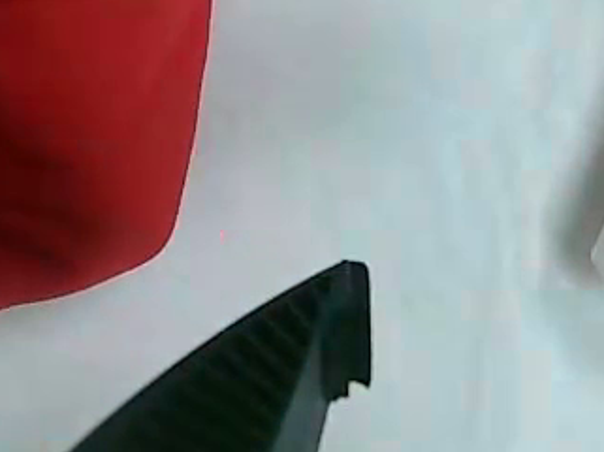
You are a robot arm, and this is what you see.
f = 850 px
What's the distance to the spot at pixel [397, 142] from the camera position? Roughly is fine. 20cm.
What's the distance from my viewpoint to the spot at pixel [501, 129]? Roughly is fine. 20cm.
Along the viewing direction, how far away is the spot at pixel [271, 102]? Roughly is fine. 20cm.
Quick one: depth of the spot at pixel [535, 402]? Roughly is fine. 21cm.
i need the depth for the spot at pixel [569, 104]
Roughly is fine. 20cm.
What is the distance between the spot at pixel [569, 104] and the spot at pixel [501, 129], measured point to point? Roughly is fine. 2cm.
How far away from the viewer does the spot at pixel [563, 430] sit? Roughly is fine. 21cm.
